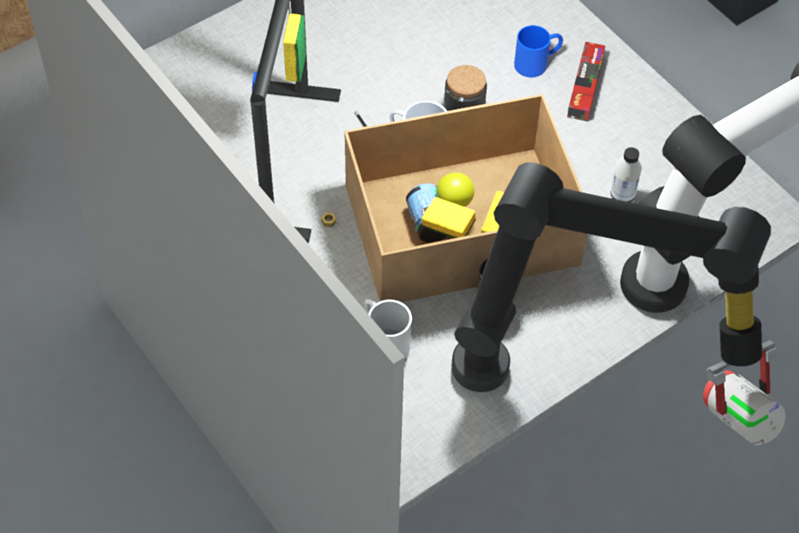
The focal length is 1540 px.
Estimate the camera's range to the bottle at (627, 176). Use centimetres. Don't use digits.
Answer:
Two hundred ninety-nine centimetres
checking depth order, pixel (668, 216) or the nut at (328, 216) nearer the camera?
Answer:
Pixel (668, 216)
How much distance separates the camera from pixel (530, 224)? Use centimetres. Don't use digits.
Answer:
Two hundred thirty-six centimetres
